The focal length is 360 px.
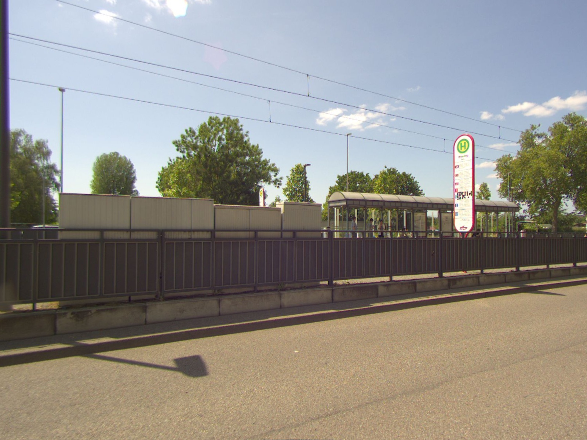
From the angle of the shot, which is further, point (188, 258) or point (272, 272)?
point (272, 272)

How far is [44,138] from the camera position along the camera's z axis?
52475 millimetres

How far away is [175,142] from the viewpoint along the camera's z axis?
48292 millimetres

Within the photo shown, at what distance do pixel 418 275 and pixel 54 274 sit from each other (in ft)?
21.2

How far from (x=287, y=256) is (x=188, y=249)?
5.18 feet

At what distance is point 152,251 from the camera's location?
16.4ft

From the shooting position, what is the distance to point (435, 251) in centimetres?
765

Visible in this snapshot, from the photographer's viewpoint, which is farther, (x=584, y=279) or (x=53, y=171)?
(x=53, y=171)

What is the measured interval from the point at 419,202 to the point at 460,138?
586 inches

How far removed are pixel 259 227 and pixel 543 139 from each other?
71.2 meters

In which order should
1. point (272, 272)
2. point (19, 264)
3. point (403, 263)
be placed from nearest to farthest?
point (19, 264) → point (272, 272) → point (403, 263)

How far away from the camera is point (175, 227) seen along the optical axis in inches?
202

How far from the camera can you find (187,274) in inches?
205

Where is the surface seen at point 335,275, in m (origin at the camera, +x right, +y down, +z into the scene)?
(0.74, 0.94, 6.41)

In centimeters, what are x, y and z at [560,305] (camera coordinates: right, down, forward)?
(490, 151, 655)

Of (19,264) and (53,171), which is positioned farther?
(53,171)

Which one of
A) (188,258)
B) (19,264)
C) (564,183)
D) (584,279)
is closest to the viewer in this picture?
(19,264)

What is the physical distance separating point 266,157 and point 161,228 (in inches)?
2013

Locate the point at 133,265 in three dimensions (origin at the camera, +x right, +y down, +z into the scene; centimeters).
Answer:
(-215, 59, 488)

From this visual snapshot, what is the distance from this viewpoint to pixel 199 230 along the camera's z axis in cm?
533

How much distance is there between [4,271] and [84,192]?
1212 mm

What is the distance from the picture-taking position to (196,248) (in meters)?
5.27

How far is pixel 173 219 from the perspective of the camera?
518 cm
